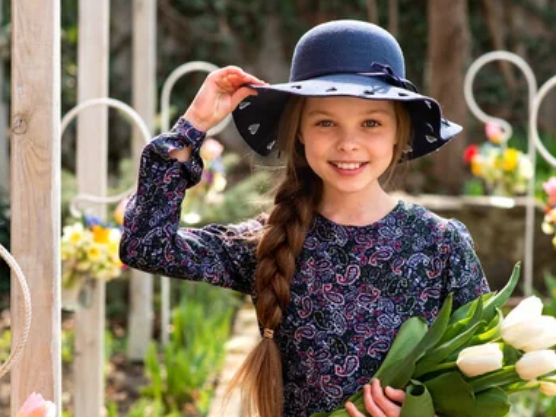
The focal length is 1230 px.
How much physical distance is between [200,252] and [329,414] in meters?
0.35

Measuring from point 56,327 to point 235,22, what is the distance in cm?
846

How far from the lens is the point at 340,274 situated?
2.11m

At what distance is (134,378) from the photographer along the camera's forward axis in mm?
5304

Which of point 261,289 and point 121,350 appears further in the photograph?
point 121,350

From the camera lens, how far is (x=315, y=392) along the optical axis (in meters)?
2.10

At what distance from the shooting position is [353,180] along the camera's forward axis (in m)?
2.06

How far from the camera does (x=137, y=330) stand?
18.1ft

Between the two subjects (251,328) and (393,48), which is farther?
(251,328)

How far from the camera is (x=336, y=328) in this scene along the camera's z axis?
2082 mm

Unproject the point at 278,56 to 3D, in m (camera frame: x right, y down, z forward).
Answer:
(0.00, -1.30, 10.61)

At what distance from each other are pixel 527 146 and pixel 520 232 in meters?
2.01

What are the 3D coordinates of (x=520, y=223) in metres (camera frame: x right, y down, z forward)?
(1.39, 0.09, 7.02)

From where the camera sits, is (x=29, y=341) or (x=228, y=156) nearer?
(x=29, y=341)

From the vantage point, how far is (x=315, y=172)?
85.4 inches

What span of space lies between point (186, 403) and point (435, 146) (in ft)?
9.02

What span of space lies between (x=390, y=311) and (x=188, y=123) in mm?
464

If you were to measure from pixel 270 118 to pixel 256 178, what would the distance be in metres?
4.74

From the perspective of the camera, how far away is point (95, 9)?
3.48 meters

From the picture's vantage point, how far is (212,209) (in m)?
5.59

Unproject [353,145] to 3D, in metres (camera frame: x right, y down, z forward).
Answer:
(0.13, -0.11, 2.04)
